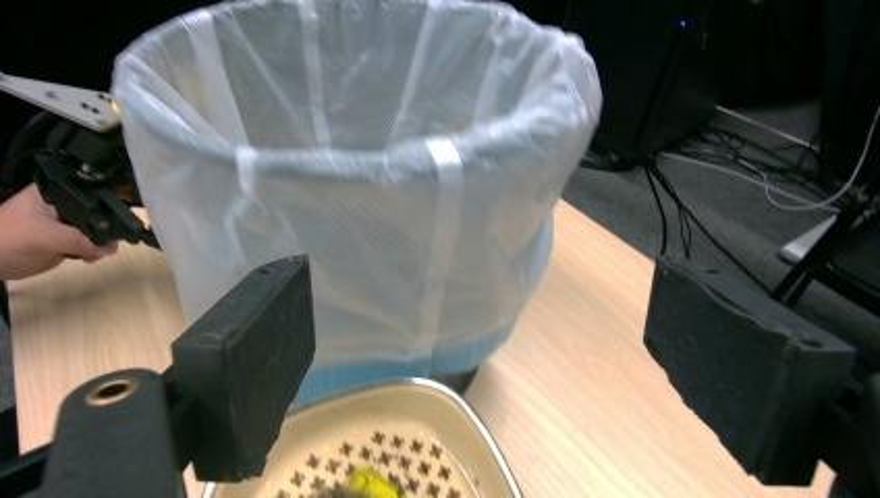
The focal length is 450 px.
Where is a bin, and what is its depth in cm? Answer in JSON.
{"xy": [364, 177], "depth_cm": 16.3}
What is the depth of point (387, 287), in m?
0.210
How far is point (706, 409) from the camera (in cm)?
7.9
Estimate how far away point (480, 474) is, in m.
0.239
